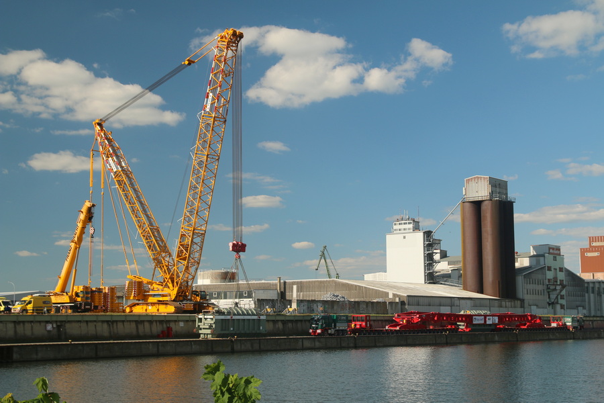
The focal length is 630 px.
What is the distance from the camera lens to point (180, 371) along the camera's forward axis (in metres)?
49.2

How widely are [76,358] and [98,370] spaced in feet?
25.0

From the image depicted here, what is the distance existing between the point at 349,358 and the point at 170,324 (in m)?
23.0

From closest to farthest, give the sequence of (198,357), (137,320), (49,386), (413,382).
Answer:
(49,386)
(413,382)
(198,357)
(137,320)

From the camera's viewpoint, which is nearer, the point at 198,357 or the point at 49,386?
the point at 49,386

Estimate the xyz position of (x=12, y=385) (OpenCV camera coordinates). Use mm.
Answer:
(-18507, 11731, 40188)

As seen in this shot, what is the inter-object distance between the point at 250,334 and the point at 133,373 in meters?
29.8

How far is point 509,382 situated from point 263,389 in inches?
768

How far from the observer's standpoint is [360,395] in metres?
41.7

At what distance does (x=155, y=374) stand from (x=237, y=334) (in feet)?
91.1

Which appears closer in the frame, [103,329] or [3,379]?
[3,379]

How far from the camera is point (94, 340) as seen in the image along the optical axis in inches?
2633

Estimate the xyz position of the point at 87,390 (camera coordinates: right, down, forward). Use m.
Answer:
(-13.48, 11.88, 39.53)

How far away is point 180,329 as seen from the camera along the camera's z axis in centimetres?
7544

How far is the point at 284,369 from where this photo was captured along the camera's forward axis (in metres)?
52.3

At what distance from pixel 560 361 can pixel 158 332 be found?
44.1m

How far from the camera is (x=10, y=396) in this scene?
11234 millimetres

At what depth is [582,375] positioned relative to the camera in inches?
2112

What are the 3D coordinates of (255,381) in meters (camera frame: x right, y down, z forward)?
(-0.88, 3.39, 11.81)

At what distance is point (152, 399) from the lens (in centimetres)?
3772

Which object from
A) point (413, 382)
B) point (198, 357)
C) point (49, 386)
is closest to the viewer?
point (49, 386)

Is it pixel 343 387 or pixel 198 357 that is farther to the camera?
pixel 198 357

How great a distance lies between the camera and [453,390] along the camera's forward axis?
145 feet
